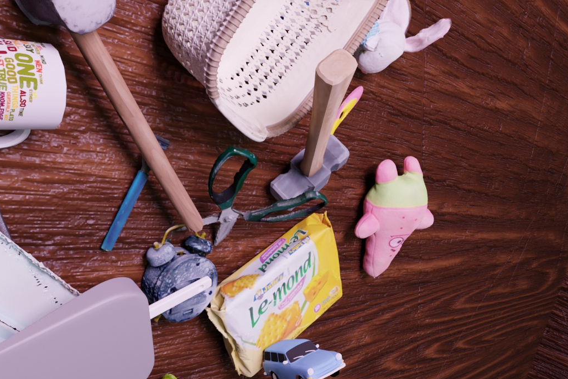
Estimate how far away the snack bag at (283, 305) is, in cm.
77.1
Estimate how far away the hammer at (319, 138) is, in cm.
60.1
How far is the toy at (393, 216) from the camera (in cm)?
90.8
